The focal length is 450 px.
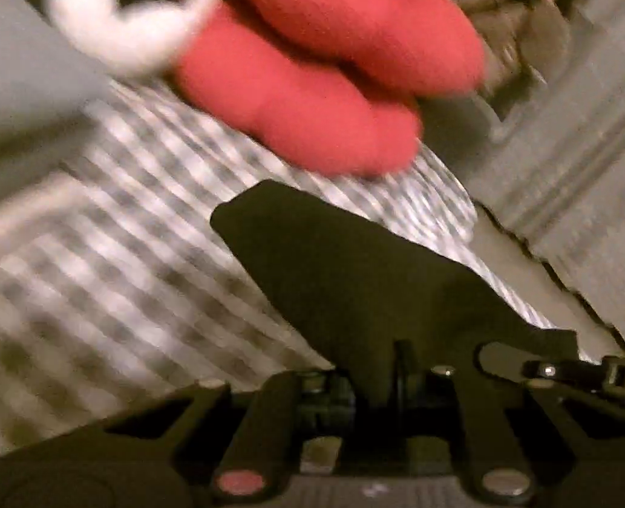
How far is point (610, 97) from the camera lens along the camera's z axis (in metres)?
1.51

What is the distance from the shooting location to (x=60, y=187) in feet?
0.87

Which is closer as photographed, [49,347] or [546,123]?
[49,347]

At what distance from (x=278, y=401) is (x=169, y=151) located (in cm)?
30.6

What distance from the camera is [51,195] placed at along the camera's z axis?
25.8 cm

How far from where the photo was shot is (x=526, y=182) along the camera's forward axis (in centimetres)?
181.6

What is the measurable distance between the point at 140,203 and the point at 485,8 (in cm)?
119.3

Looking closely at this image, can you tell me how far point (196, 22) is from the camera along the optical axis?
0.39 m

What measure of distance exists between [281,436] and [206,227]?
10.64 inches

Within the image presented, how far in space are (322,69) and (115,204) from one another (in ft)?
0.85

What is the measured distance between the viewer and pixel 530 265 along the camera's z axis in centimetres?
186.9

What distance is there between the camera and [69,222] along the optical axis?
259 mm

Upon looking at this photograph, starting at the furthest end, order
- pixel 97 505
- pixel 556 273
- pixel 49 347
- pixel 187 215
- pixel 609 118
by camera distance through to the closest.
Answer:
pixel 556 273 > pixel 609 118 > pixel 187 215 > pixel 49 347 > pixel 97 505

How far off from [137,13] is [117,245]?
0.23 metres

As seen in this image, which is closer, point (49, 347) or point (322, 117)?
point (49, 347)

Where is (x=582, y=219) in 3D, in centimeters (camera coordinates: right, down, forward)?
(119.6, -15.1, 176.5)

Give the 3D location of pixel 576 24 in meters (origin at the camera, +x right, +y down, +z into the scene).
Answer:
(0.894, -0.807, 1.234)

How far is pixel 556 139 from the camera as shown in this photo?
5.540ft

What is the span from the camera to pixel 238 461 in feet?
0.22

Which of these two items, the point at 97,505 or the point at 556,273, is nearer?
the point at 97,505

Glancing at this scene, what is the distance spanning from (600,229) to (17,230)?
6.931 feet

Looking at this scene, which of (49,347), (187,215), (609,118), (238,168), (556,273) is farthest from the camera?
(556,273)

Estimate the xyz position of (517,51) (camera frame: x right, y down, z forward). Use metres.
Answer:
(0.585, -0.598, 1.137)
